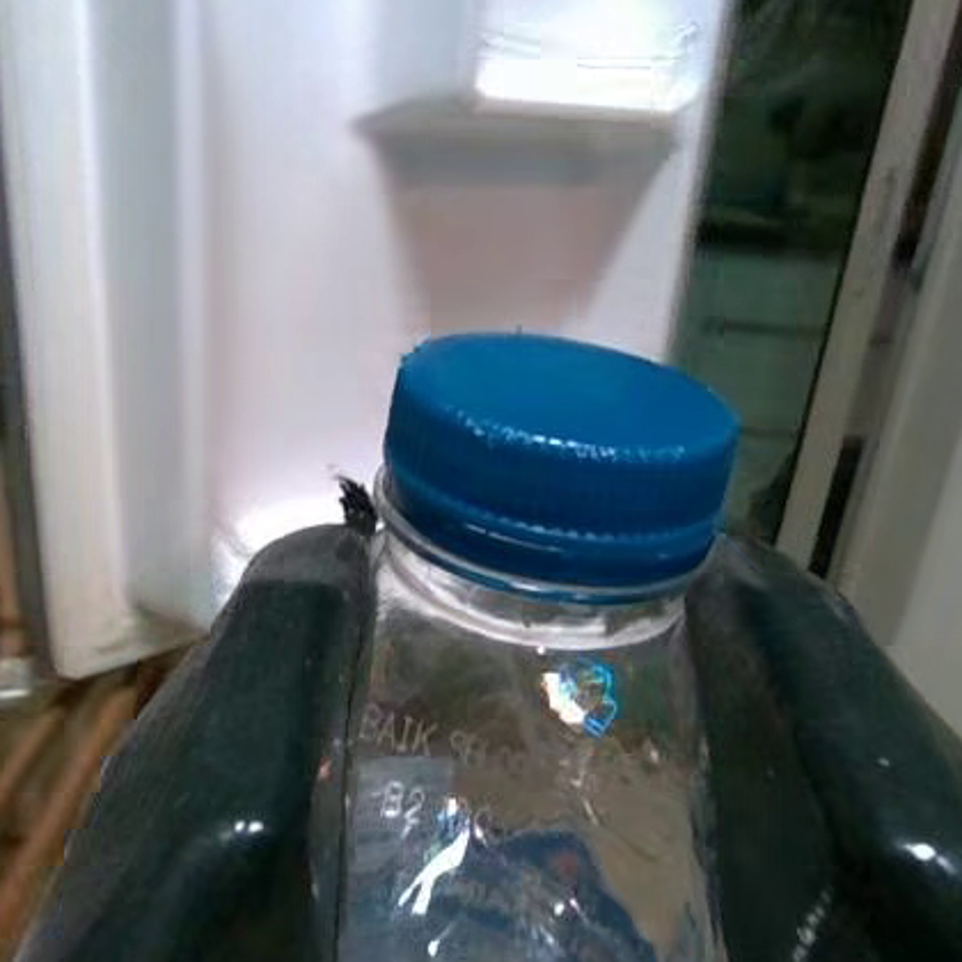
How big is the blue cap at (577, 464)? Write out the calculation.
Actual size: about 2.8 cm
Edge pixels: (388, 427), (725, 494)
Size in pixels = sqrt((725 - 388)^2 + (494 - 427)^2) = 344 px
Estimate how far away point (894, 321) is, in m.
1.098
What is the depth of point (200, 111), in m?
0.360
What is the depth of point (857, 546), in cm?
118.5
